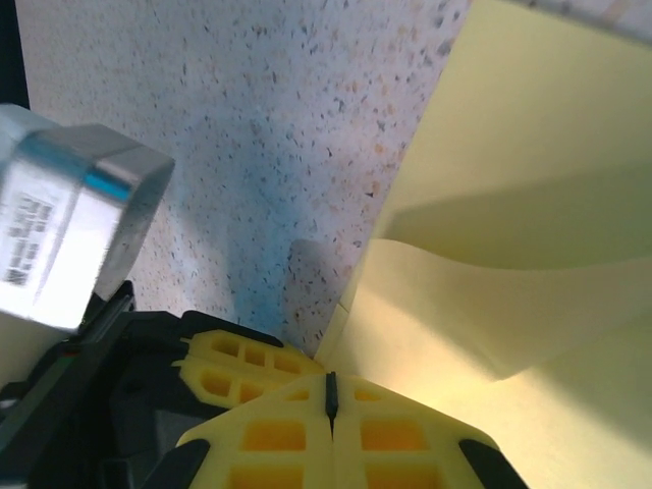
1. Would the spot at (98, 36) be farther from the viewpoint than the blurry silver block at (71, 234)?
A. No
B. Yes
B
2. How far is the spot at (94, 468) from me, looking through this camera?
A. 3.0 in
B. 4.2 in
B
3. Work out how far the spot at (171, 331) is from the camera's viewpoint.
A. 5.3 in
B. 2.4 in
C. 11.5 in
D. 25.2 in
A
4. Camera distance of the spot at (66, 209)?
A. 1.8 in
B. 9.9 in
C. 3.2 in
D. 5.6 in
C
